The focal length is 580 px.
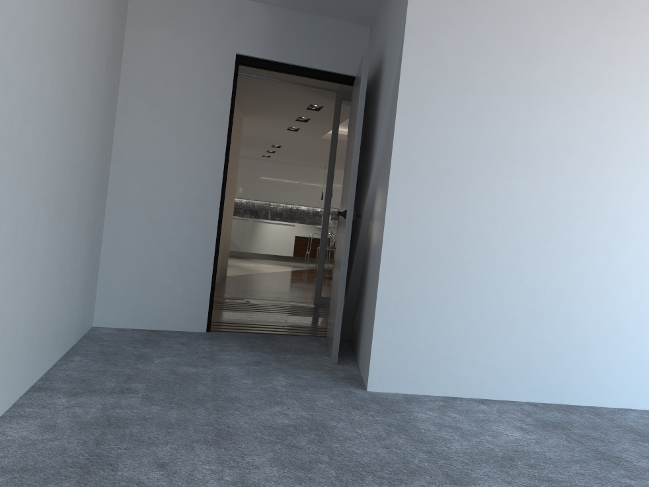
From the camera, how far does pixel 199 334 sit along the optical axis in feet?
14.3

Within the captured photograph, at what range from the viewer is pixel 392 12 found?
11.8 feet

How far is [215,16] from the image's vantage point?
172 inches

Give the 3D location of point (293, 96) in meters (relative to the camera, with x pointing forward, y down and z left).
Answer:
(7.39, -1.85, 0.38)

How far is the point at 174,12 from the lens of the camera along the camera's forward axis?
14.1ft

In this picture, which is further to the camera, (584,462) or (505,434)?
(505,434)

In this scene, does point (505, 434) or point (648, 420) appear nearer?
point (505, 434)

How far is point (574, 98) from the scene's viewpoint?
3168 millimetres

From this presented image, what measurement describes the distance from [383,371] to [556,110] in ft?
5.74

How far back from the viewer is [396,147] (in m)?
3.13

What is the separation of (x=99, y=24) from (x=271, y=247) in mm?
11563

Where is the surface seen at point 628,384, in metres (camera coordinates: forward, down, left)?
(3.22, 0.82, -1.75)

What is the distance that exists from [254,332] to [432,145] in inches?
88.4

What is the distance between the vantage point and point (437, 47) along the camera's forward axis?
3128 mm

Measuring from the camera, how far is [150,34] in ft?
14.1

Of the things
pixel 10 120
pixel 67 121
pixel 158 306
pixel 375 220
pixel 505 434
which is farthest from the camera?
pixel 158 306

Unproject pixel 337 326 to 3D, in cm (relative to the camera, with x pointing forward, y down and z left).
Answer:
(373, 53, -8)

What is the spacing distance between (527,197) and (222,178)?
2.28m

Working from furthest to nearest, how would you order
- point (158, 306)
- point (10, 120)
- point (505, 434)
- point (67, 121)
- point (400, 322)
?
point (158, 306) > point (400, 322) > point (67, 121) > point (505, 434) > point (10, 120)

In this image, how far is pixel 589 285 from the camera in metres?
3.20

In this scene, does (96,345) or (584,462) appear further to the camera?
(96,345)

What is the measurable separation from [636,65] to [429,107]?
1.25m

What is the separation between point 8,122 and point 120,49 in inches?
90.3
